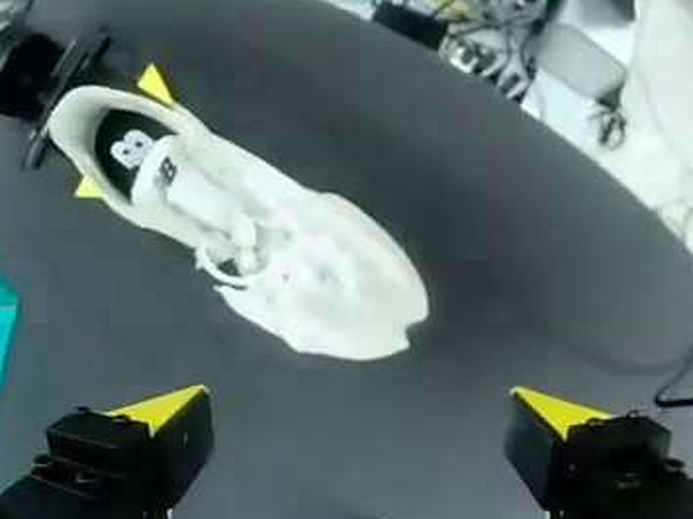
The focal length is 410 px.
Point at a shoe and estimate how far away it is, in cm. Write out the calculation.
Location: (292, 257)
Edge pixels: (203, 271), (270, 165)
Span in pixels = √((270 - 203)² + (271 - 165)²) = 125 px
Real span ≈ 7.6 cm
Distance = focal length × real span / span in pixels = 410 × 7.6 / 125 = 24.9 cm
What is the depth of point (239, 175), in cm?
22.4
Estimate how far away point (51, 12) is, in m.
0.328
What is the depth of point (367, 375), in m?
0.314
